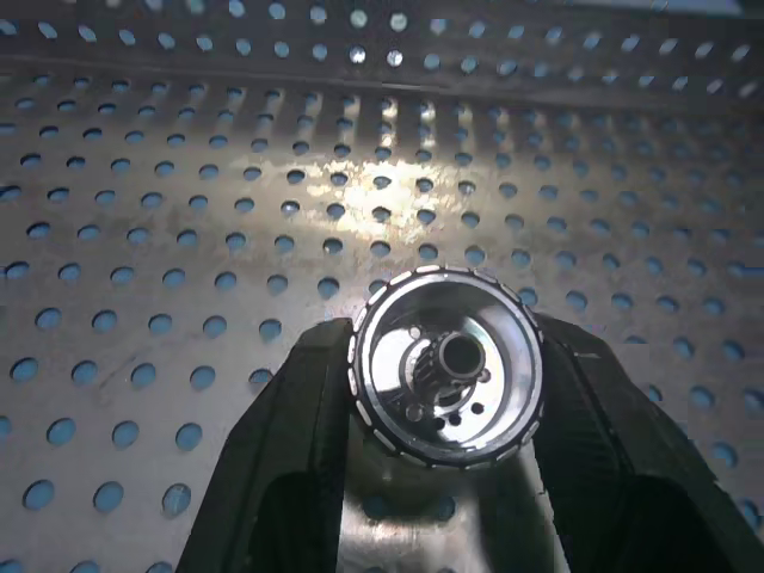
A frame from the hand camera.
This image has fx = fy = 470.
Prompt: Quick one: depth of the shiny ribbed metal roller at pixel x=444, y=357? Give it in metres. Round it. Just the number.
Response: 0.09

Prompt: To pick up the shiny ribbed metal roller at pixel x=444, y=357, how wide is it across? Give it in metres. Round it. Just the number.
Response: 0.04

